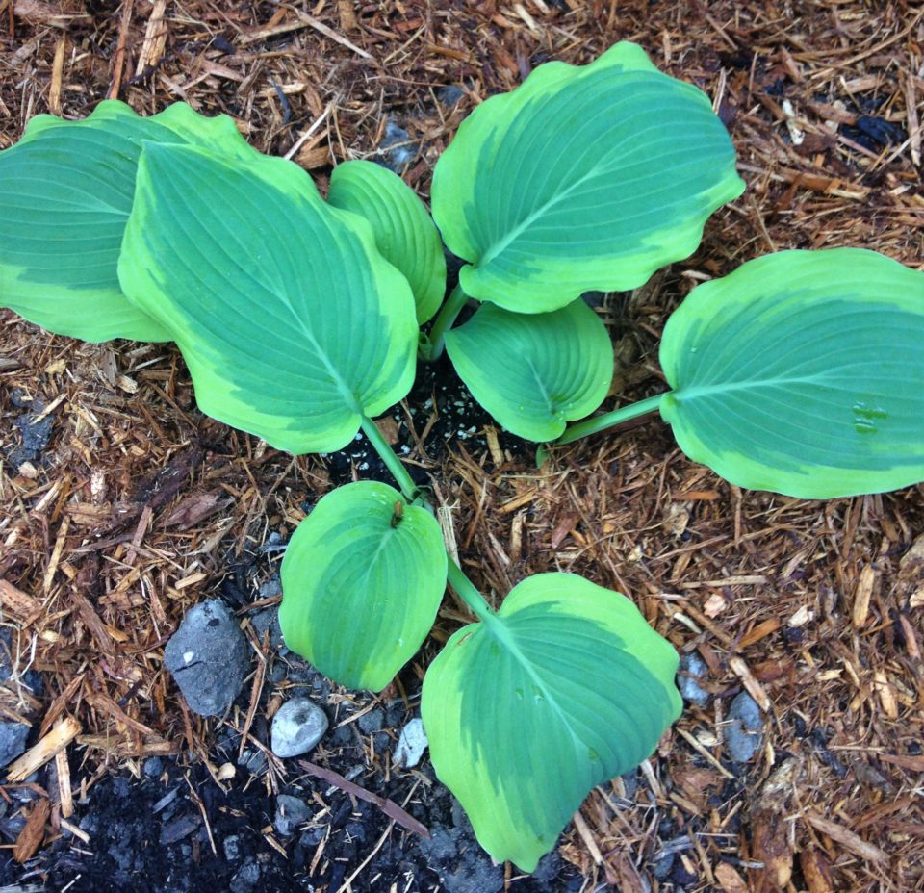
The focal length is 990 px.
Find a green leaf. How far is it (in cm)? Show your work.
Location: (582, 182)
Edges: (447, 242), (718, 118)
Size in pixels = sqrt((718 - 447)**2 + (242 - 118)**2) = 298 px
Real size ~ 12.6 cm
Distance = focal length * real size / size in pixels = 990 * 12.6 / 298 = 41.9 cm
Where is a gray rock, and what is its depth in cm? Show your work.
Location: (208, 658)
Edges: (207, 601), (210, 715)
Size in pixels = sqrt((210 - 207)**2 + (715 - 601)**2) = 114 px
Real size ~ 5.3 cm
Distance = focal length * real size / size in pixels = 990 * 5.3 / 114 = 46.0 cm
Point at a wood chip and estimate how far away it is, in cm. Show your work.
Location: (846, 838)
Edges: (805, 814), (887, 860)
Size in pixels = sqrt((887 - 805)**2 + (860 - 814)**2) = 94 px
Real size ~ 4.4 cm
Distance = focal length * real size / size in pixels = 990 * 4.4 / 94 = 46.3 cm
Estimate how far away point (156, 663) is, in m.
0.467
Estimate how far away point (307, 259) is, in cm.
40.7
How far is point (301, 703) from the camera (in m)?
0.464
